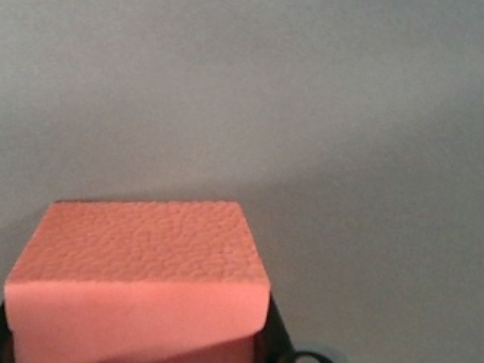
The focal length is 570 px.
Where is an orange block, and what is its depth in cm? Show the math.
Pixel: (136, 302)
Edge pixels: (12, 328), (260, 328)
Size in the image = 260 - 12 = 248 px
True size ≈ 5.4 cm
Depth = focal length · true size / size in the image = 570 · 5.4 / 248 = 12.4 cm
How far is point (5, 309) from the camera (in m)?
0.136
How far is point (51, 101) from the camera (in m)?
0.174
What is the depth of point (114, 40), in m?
0.171
